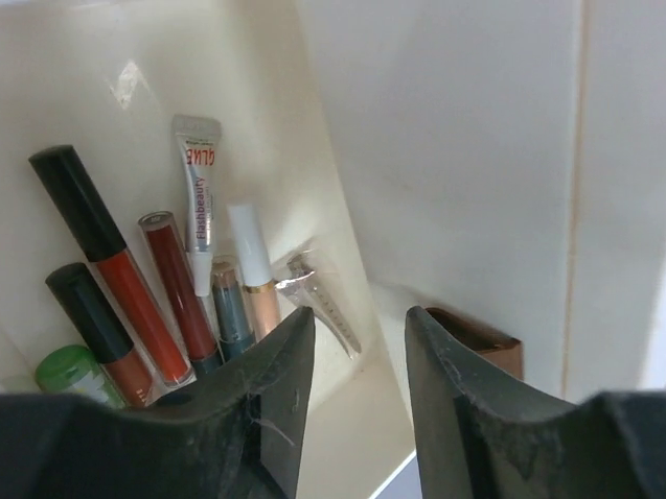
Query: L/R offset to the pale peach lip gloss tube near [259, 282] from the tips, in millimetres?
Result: 45 to the left
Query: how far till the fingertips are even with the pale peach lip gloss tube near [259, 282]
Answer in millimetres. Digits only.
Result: 41
